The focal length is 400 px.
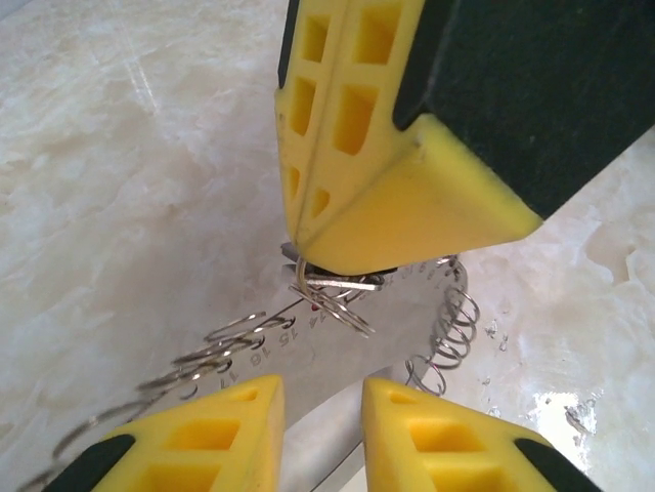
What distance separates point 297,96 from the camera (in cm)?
8.2

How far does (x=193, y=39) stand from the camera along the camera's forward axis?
43.2cm

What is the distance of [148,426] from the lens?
67 millimetres

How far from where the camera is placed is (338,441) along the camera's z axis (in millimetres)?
189

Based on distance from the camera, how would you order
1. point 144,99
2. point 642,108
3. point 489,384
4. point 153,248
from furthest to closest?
point 144,99
point 153,248
point 489,384
point 642,108

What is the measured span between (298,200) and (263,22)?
1.480 feet

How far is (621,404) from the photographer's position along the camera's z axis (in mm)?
194

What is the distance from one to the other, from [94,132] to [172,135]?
6.9 cm

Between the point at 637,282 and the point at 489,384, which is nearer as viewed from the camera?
the point at 489,384

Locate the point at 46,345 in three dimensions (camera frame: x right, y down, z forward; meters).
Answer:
(-0.153, 0.054, 0.222)

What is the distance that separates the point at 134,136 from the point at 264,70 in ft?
0.46

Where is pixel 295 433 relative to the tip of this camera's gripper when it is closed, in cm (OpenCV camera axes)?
(-1.3, 5.3, 9.8)

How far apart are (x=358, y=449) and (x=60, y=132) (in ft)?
1.12

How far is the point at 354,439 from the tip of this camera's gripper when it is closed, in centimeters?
11.1

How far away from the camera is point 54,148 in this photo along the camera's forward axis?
1.070ft

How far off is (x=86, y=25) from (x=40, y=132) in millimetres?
202

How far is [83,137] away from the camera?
0.33 metres

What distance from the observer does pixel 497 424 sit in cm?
6.9

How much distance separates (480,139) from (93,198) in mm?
302

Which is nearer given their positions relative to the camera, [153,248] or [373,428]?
[373,428]

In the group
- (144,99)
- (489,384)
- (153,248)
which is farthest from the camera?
(144,99)

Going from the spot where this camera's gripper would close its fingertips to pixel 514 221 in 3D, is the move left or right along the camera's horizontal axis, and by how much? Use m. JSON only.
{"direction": "right", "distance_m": 0.030}

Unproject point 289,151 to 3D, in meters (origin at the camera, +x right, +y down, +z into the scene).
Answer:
(-0.006, -0.020, 0.083)

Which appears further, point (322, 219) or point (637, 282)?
point (637, 282)

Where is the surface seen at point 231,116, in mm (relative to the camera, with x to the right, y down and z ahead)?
(-76, -114, 345)

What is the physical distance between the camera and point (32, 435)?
0.19 meters

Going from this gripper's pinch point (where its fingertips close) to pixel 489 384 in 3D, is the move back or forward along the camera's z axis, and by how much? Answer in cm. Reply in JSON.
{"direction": "forward", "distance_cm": 10.8}
